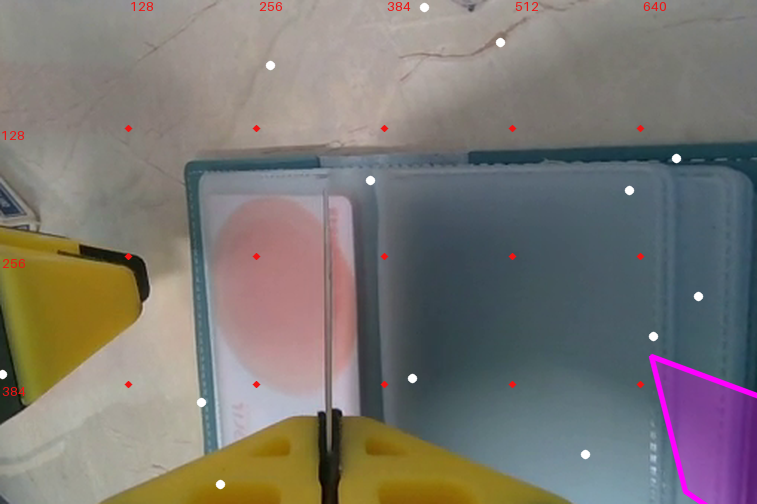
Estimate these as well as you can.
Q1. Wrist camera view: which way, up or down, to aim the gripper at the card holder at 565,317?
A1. up

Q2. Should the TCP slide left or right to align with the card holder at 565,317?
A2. right

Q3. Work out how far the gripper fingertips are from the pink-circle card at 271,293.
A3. approx. 7.2cm

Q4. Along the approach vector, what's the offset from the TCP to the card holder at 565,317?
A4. approx. 2.1cm

